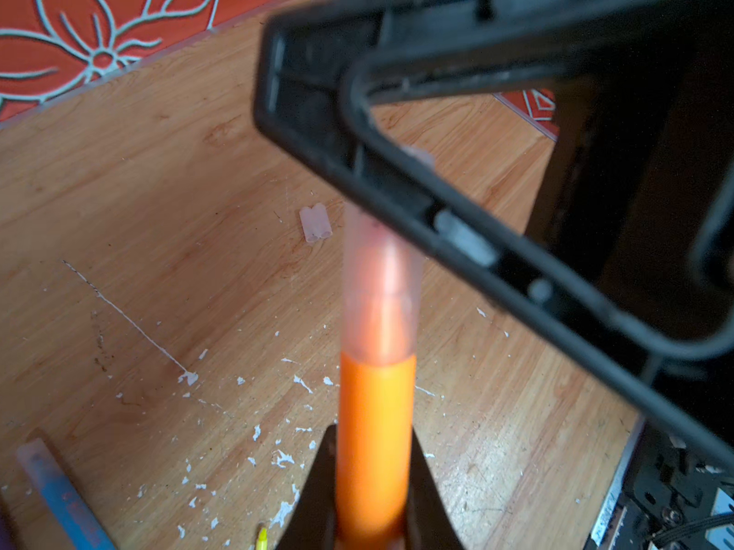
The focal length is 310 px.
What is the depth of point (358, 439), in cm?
6.2
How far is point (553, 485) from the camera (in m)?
0.29
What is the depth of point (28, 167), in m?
0.34
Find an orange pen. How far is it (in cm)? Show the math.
Position in the image: (371, 381)
Opposite edges: (341, 376), (414, 379)
Apparent size = sqrt((414 - 341)**2 + (379 - 376)**2) = 73 px
Real size ~ 1.5 cm
Depth = focal length * real size / apparent size = 310 * 1.5 / 73 = 6.4 cm
